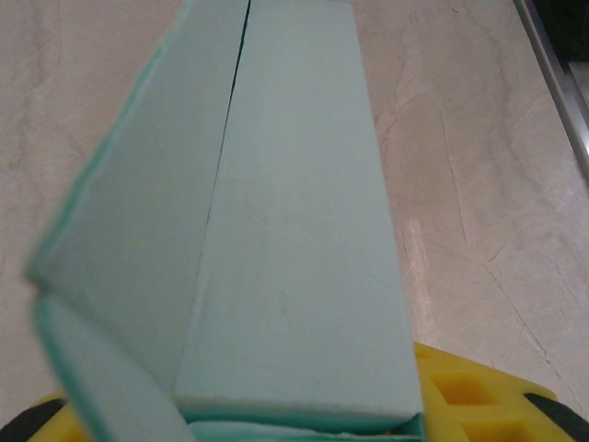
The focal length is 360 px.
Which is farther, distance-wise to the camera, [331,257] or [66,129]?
[66,129]

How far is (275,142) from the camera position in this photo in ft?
0.289

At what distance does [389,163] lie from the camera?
233mm

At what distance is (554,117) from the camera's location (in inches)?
10.35

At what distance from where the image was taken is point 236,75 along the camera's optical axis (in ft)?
0.336

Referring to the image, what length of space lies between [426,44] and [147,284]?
0.298 meters

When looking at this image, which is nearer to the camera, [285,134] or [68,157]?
[285,134]

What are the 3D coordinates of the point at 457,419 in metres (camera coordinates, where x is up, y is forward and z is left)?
(-0.031, 0.056, -0.026)

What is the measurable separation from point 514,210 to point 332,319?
21.3cm

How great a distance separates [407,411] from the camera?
57 millimetres

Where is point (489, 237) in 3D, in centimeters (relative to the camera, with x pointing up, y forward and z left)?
(-0.9, 21.7, -12.1)

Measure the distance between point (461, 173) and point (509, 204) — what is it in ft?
0.115

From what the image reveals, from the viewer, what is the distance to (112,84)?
0.242m

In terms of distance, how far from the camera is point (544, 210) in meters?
0.228

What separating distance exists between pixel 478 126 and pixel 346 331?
243 millimetres

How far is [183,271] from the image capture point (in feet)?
0.219

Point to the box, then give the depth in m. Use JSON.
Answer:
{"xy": [294, 231], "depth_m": 0.073}

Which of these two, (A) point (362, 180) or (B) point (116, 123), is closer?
(A) point (362, 180)
